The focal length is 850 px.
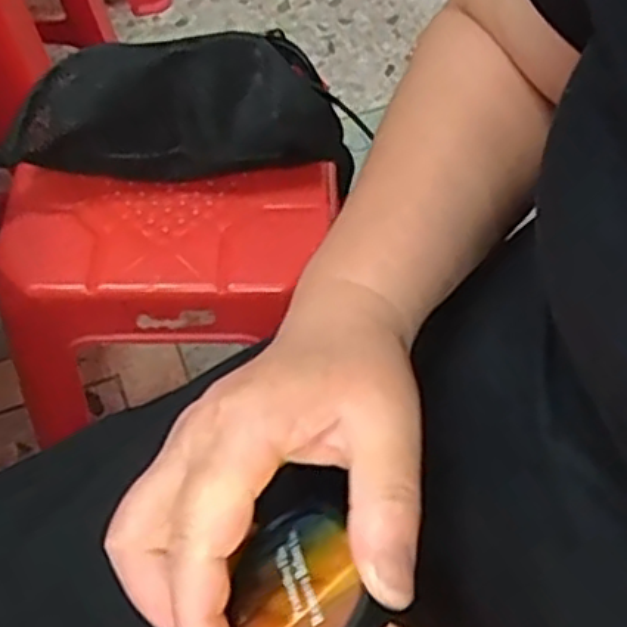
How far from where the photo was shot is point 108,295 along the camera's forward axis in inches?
25.95

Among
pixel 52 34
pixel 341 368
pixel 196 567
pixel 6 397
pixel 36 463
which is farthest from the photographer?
pixel 52 34

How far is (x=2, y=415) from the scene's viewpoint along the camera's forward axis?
105.1cm

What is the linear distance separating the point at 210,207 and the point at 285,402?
1.438 feet

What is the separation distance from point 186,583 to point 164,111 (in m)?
0.449

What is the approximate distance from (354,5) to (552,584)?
4.340 ft

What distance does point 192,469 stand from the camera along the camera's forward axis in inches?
11.04

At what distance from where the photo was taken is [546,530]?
31.0 cm

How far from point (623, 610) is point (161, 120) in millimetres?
484

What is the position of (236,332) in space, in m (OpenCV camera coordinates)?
(-0.062, 0.015, 0.693)

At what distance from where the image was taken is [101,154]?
0.655 m

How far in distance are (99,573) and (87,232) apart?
0.349 meters

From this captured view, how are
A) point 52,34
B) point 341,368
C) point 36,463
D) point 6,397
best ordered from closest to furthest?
point 341,368
point 36,463
point 6,397
point 52,34

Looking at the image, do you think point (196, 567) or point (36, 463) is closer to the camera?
point (196, 567)

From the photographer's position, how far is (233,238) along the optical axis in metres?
0.681

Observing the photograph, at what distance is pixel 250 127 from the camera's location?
65.9 cm

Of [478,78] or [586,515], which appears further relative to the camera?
[478,78]

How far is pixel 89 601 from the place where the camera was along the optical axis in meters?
0.402

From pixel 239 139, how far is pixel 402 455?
1.430 feet

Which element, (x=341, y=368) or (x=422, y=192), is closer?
(x=341, y=368)

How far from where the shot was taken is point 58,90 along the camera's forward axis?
2.026 ft

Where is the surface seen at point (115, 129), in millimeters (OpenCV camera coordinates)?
(-149, -139, 638)

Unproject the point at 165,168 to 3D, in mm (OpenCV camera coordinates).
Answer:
(-119, -117, 683)
